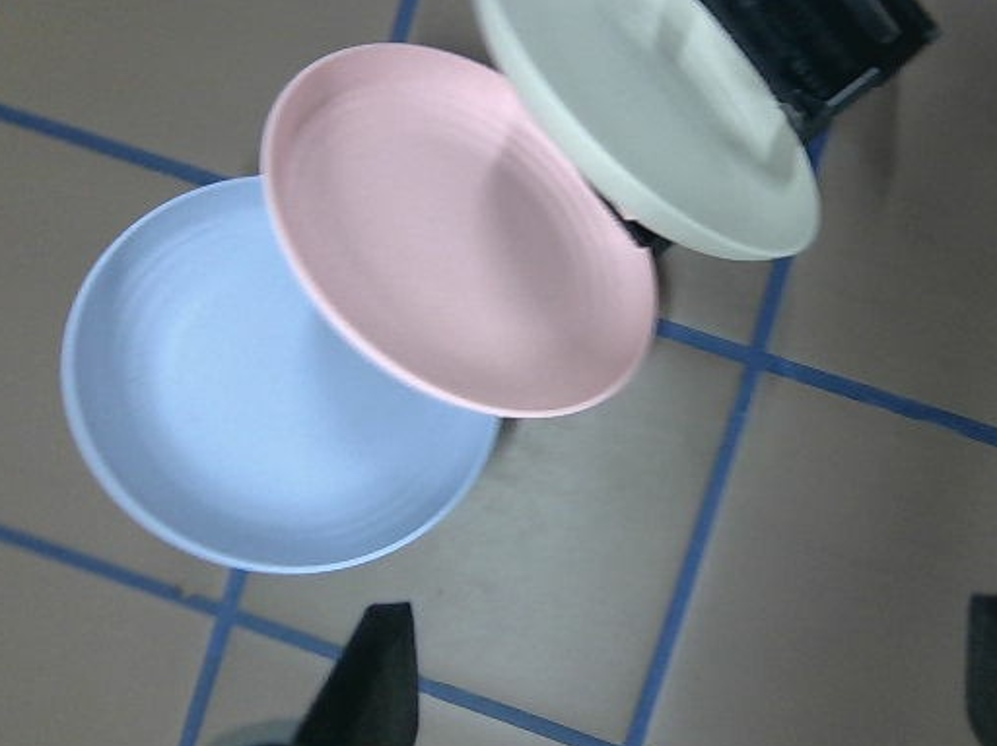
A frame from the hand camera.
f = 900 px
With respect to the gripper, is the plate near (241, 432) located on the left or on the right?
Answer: left
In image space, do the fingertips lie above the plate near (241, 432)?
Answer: no
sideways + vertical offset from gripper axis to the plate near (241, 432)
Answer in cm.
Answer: left: 20.8 centimeters, down: 4.8 centimeters
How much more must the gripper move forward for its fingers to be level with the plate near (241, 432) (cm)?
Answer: ~30.1 centimeters
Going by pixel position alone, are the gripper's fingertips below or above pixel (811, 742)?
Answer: above
